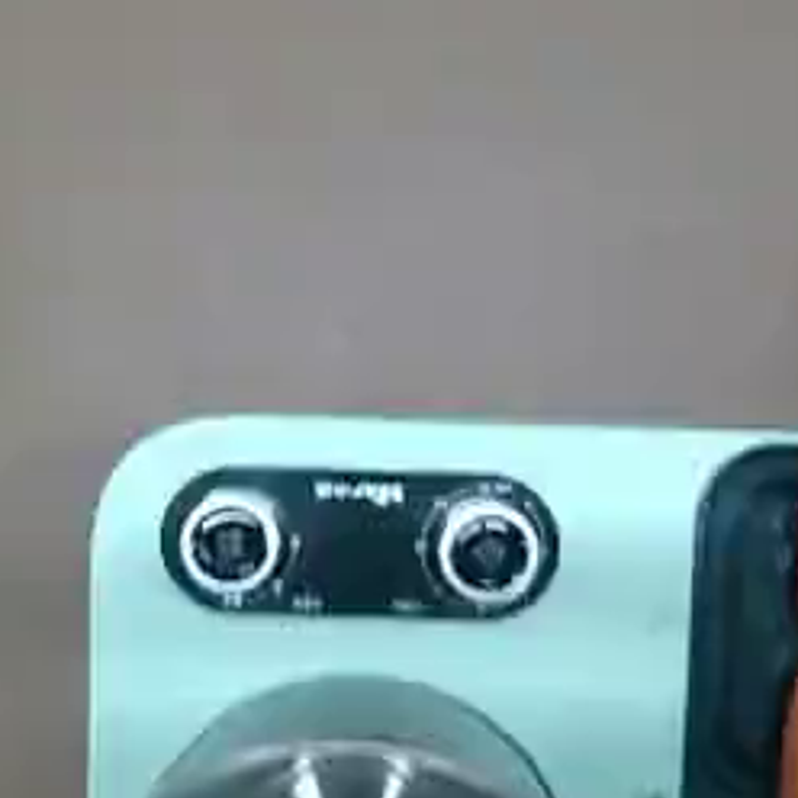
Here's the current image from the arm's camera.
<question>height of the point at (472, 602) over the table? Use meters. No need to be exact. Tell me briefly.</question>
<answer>Its height is 0.06 m.</answer>
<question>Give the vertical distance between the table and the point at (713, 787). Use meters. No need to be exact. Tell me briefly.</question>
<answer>Its height is 0.05 m.</answer>
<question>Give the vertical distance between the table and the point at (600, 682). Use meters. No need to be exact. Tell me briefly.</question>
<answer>Its height is 0.05 m.</answer>
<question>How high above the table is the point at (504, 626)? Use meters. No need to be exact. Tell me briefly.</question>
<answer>It's 0.05 m up.</answer>
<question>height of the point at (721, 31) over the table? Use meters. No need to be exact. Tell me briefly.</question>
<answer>Its height is 0.00 m.</answer>
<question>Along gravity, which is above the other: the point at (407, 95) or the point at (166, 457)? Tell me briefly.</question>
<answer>The point at (166, 457) is higher.</answer>
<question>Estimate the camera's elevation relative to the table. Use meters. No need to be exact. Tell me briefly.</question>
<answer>The camera is at 0.48 m.</answer>
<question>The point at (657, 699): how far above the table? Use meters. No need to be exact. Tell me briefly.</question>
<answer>It's 0.05 m up.</answer>
